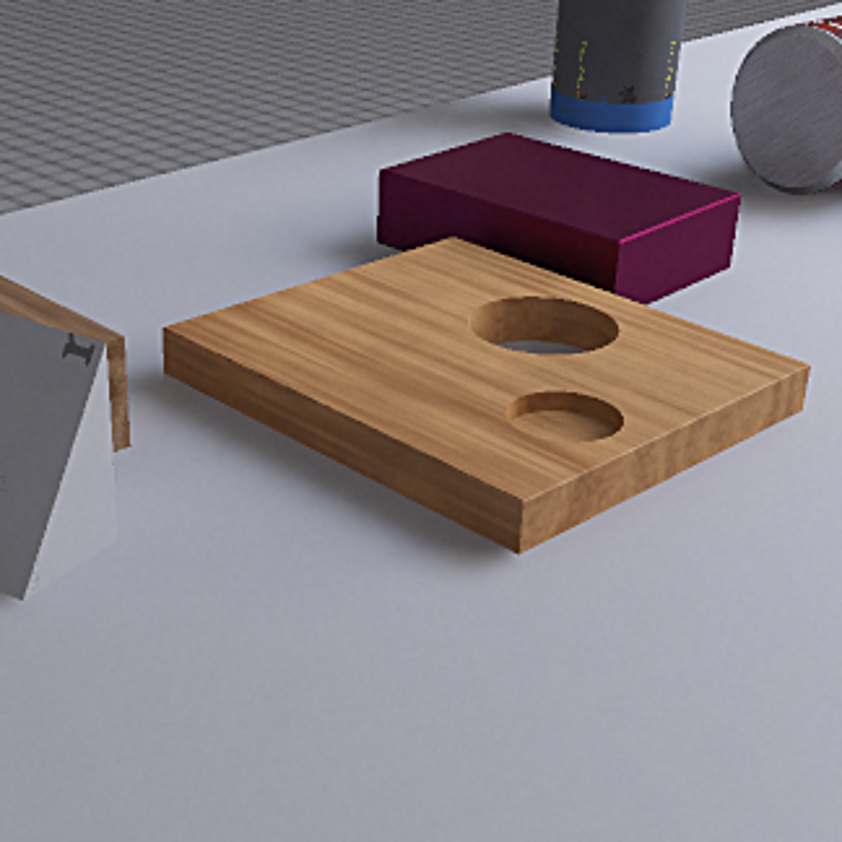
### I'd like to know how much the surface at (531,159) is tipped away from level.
Approximately 0 deg

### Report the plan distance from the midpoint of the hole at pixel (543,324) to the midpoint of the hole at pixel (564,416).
Approximately 7.1cm

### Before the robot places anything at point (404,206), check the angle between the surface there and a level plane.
Approximately 90 deg

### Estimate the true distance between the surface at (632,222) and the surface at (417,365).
Approximately 13.2cm

